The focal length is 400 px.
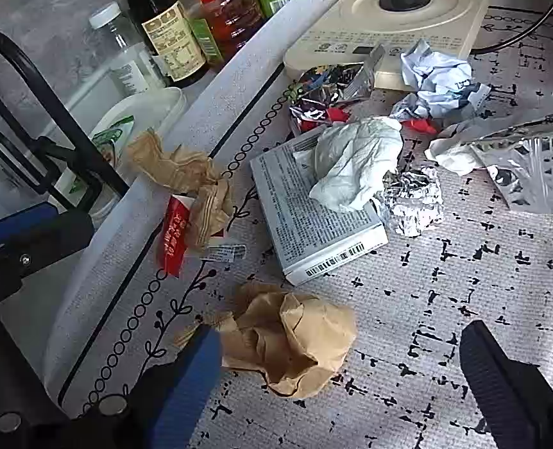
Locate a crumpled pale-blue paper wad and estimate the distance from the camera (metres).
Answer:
(434,80), 0.233 metres

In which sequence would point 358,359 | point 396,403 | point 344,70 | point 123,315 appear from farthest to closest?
point 344,70
point 123,315
point 358,359
point 396,403

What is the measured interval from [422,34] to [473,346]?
0.304 meters

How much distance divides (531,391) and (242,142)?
1.011 feet

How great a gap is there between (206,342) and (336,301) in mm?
130

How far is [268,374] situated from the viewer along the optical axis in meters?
0.174

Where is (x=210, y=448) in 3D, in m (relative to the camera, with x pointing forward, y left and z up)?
(0.197, 0.042, -0.126)

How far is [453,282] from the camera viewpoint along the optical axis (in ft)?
0.663

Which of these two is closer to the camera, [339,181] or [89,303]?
[339,181]

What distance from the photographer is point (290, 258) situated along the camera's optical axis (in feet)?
0.734

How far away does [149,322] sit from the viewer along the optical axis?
0.263 meters

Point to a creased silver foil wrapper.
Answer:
(550, 160)

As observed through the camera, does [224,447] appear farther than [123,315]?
No

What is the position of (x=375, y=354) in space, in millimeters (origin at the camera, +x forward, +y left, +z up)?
(196, -51, -69)

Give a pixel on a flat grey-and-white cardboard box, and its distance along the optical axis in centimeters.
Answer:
(315, 211), 23.5 centimeters

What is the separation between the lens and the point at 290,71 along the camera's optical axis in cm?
34.4

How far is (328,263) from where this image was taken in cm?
22.5

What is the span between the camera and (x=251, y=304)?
0.206 m

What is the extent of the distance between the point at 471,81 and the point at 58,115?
28.6 centimetres

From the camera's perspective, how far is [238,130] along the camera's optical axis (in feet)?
1.163

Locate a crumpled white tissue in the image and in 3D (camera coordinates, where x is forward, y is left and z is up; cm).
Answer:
[354, 160], at (21.7, -4.3, 3.6)
